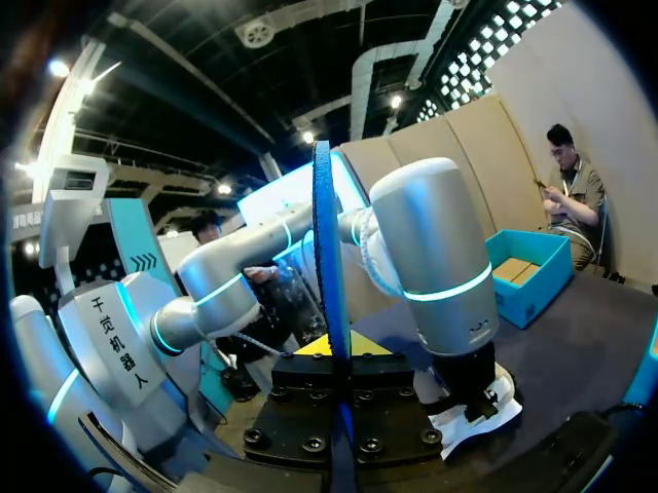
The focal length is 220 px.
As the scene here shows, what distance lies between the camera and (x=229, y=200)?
561.5cm

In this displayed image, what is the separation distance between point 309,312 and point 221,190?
4.62 m

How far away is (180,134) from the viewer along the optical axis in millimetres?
2677

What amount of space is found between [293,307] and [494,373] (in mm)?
2218

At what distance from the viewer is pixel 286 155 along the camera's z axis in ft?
17.34

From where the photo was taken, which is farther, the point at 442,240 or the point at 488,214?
the point at 488,214

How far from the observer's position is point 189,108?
86.19 inches

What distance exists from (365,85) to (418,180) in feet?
16.01

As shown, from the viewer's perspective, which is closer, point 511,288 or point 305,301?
point 511,288

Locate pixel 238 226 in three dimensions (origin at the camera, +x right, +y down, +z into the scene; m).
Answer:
(-1.244, -0.309, 2.326)

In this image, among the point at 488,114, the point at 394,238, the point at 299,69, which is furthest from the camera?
the point at 299,69

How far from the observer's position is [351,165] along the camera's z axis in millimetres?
1893

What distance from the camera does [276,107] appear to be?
3616mm

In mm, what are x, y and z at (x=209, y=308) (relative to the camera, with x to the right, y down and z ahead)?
(-249, 104, 337)

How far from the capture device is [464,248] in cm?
15.7

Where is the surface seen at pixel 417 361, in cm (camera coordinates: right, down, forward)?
(22.3, 32.7, 56.8)

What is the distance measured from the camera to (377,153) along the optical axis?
2.07 m

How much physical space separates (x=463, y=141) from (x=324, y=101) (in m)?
3.55

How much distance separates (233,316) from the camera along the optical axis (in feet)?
1.18

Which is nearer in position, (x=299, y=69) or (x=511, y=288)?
(x=511, y=288)

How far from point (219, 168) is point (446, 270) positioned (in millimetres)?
5850

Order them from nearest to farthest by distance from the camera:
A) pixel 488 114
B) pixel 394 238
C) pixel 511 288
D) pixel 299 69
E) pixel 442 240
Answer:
1. pixel 442 240
2. pixel 394 238
3. pixel 511 288
4. pixel 488 114
5. pixel 299 69

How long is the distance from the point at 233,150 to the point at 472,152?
15.958ft
